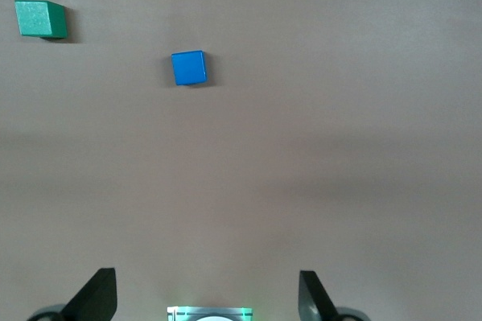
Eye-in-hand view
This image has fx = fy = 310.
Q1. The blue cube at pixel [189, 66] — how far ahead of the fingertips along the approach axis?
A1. 14.1 in.

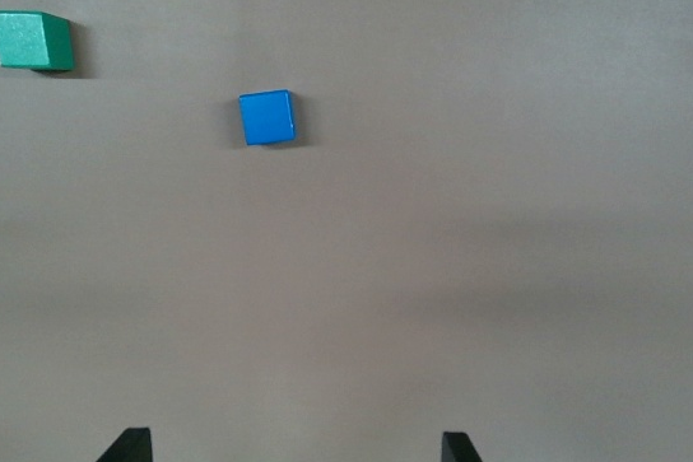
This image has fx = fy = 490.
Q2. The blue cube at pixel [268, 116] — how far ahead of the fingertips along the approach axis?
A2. 14.0 in.

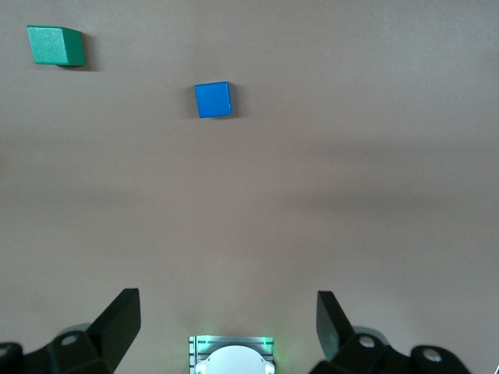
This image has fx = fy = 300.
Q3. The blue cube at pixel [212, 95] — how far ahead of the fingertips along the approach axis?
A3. 12.4 in.

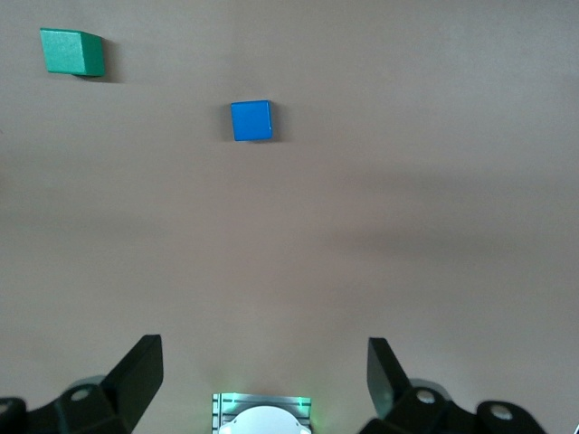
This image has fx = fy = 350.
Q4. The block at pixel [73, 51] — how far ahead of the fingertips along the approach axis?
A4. 11.4 in.

